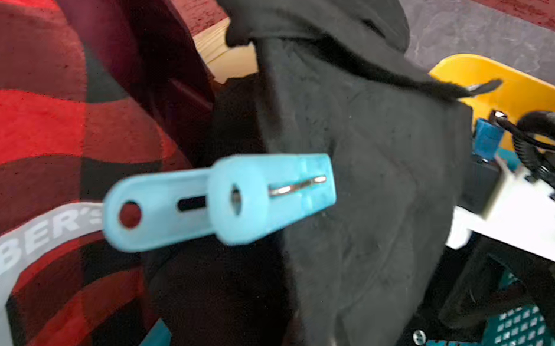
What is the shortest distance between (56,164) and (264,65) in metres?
0.124

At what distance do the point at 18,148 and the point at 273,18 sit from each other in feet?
0.410

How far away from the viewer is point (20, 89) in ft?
0.526

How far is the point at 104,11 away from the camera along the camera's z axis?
0.568ft

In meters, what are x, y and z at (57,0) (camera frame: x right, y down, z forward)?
(-0.085, -0.064, 0.156)

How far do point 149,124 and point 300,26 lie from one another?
0.099m

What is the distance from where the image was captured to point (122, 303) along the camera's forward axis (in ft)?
1.002

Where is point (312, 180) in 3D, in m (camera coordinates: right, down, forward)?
(0.009, 0.001, 0.097)

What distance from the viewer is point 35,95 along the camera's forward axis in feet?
0.539

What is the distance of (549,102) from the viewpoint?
0.479 meters

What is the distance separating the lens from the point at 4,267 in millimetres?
211

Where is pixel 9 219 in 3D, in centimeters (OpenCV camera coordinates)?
(-12.1, 1.8, 20.0)

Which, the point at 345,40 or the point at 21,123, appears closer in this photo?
the point at 345,40

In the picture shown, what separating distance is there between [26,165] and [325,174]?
147 millimetres

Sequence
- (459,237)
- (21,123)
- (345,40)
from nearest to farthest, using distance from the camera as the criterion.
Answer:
1. (345,40)
2. (21,123)
3. (459,237)

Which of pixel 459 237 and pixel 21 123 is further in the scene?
pixel 459 237

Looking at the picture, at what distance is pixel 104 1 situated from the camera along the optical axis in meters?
0.170

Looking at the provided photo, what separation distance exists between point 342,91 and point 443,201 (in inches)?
2.52

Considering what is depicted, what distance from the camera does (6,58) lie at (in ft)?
0.491

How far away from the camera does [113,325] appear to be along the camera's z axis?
30.7 centimetres

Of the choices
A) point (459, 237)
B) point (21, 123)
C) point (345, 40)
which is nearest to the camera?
point (345, 40)

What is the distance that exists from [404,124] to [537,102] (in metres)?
0.448
